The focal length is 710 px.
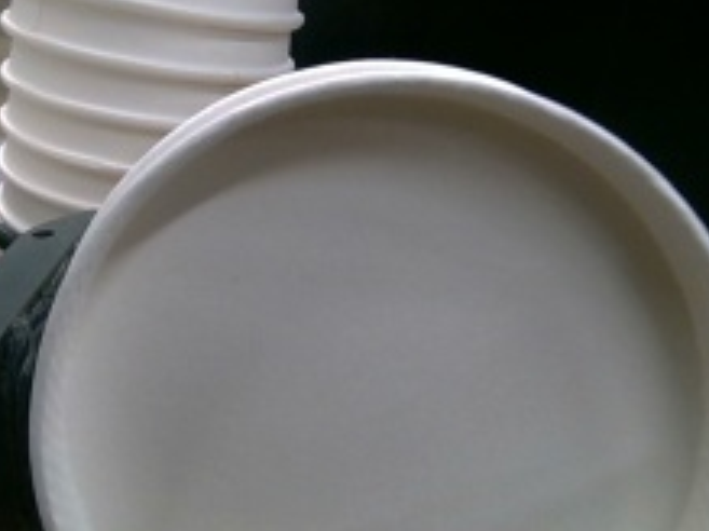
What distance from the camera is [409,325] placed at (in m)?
0.076

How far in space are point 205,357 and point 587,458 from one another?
4.3 cm

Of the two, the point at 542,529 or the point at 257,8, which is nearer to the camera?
the point at 542,529

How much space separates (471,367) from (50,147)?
0.147m

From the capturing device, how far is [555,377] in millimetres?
79

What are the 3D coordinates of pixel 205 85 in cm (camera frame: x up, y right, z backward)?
(4.8, -4.0, -18.2)

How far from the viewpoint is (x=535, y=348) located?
0.258 feet

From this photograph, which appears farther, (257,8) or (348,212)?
(257,8)

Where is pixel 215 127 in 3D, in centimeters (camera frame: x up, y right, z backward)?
(1.3, -1.4, -6.7)

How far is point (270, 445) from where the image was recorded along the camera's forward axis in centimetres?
7.6

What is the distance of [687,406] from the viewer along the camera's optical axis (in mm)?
81

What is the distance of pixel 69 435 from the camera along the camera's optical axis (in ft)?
0.236

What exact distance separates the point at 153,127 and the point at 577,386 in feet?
0.442

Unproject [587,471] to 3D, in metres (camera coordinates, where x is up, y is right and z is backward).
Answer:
(-0.023, 0.025, -0.081)

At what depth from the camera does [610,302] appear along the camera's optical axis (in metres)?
0.079

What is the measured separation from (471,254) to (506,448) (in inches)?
0.86

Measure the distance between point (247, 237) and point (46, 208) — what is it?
5.53 inches

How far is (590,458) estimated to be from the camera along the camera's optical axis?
0.081 m

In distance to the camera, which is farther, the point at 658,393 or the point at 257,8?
the point at 257,8

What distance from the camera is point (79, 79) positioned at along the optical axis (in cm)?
17.5
